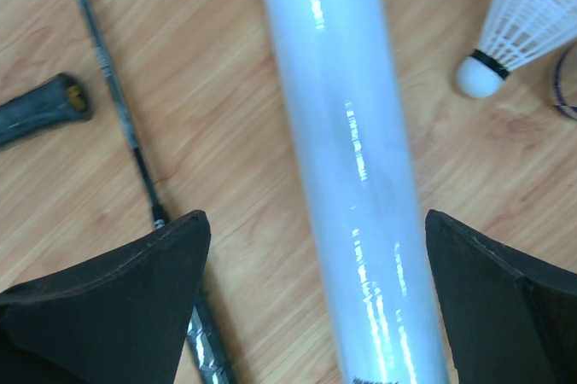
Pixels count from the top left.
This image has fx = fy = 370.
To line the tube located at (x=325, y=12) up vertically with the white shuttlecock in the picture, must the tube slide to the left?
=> No
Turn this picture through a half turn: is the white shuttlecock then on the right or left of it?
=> Left
